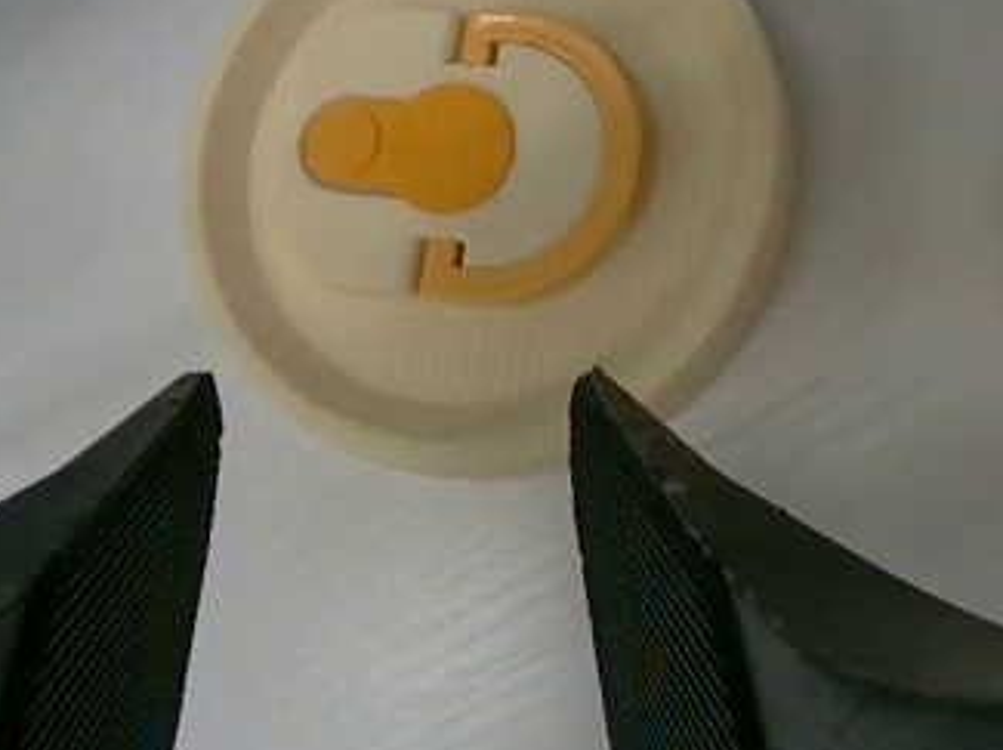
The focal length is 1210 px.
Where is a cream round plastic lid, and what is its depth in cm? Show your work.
Position in the image: (492, 165)
Edge pixels: (190, 207), (792, 149)
Apparent size = √((792 - 190)² + (207 - 149)²) = 605 px
True size ≈ 11.1 cm
Depth = focal length · true size / apparent size = 1210 · 11.1 / 605 = 22.2 cm
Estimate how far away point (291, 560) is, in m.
0.231
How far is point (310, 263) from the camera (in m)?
0.226
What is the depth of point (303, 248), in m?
0.227
